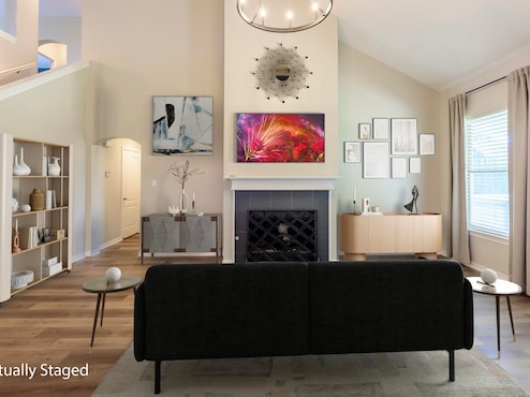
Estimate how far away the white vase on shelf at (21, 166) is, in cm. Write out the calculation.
Edge pixels: (17, 154), (17, 175)
Actual size ≈ 23.0 cm
Apparent size = 175 - 154 = 21 px
Focal length ≈ 370 px
Depth = focal length × actual size / apparent size = 370 × 23.0 / 21 = 405.2 cm
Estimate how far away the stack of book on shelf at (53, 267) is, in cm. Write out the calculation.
Edge pixels: (42, 267), (62, 267)
Actual size ≈ 24.8 cm
Apparent size = 62 - 42 = 20 px
Depth = focal length × actual size / apparent size = 370 × 24.8 / 20 = 458.8 cm
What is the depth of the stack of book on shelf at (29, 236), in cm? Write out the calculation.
Edge pixels: (29, 225), (29, 249)
Actual size ≈ 26.7 cm
Apparent size = 249 - 225 = 24 px
Depth = focal length × actual size / apparent size = 370 × 26.7 / 24 = 411.6 cm
